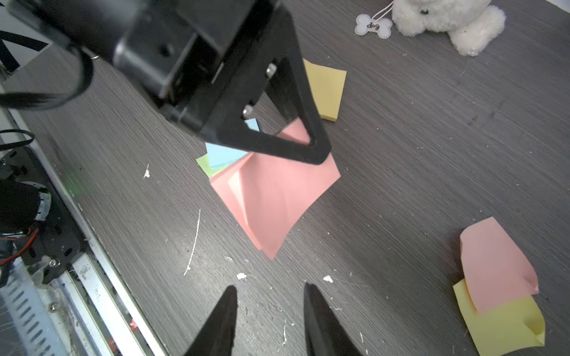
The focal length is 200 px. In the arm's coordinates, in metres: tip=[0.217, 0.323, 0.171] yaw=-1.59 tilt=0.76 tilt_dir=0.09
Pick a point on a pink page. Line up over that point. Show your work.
Pink page: pixel (501, 278)
Spot straight below the gripper: (288, 263)
Offset right in the image ≈ 0.224 m
Offset up in the image ≈ -0.008 m
Image right, in the arm's axes = (cos(yaw), sin(yaw)) = (cos(-1.59), sin(-1.59)) = (-0.019, -1.000)
Image up, in the arm's axes = (-sin(yaw), cos(yaw)) = (1.000, -0.019)
Move = offset right × image right + offset up × image up = 0.224 × (-0.019, -1.000) + (-0.008) × (1.000, -0.019) = (-0.012, -0.224) m
Goal = tip + move = (0.217, 0.323) + (-0.012, -0.224) = (0.205, 0.099) m
Length of the move = √((-0.012)² + (-0.224)²) = 0.224 m
Already lined up (within 0.02 m)? 0.224 ≥ 0.02, so no
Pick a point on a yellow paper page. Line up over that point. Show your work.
Yellow paper page: pixel (507, 329)
Spot straight below the gripper: (288, 263)
Offset right in the image ≈ 0.227 m
Offset up in the image ≈ -0.054 m
Image right, in the arm's axes = (cos(yaw), sin(yaw)) = (cos(-1.59), sin(-1.59)) = (-0.019, -1.000)
Image up, in the arm's axes = (-sin(yaw), cos(yaw)) = (1.000, -0.019)
Move = offset right × image right + offset up × image up = 0.227 × (-0.019, -1.000) + (-0.054) × (1.000, -0.019) = (-0.058, -0.226) m
Goal = tip + move = (0.217, 0.323) + (-0.058, -0.226) = (0.159, 0.097) m
Length of the move = √((-0.058)² + (-0.226)²) = 0.233 m
Already lined up (within 0.02 m)? 0.233 ≥ 0.02, so no
